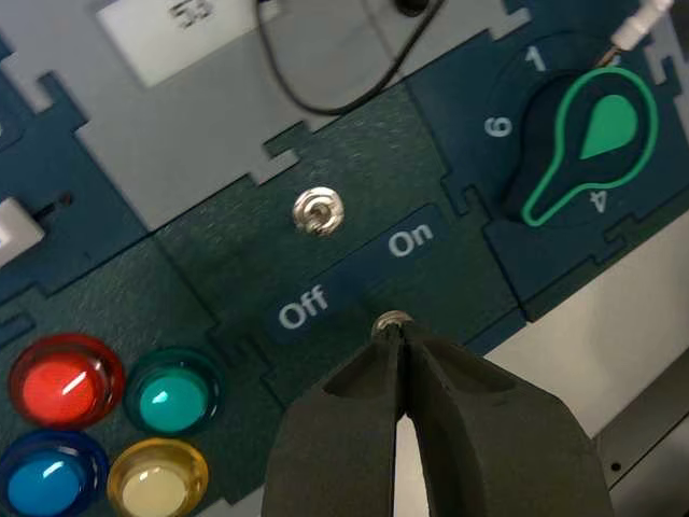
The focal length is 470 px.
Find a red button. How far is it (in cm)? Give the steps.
Location: (68, 372)
Opposite edges: (66, 334), (66, 428)
Apparent size = 428 - 334 = 94 px
Physical size ≈ 3.3 cm
Depth = focal length * physical size / apparent size = 470 * 3.3 / 94 = 16.5 cm
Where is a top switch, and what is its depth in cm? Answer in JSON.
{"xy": [1, 234], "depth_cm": 14.4}
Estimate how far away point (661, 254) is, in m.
0.314
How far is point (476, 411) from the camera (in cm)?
8.1
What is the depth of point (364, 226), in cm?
18.5
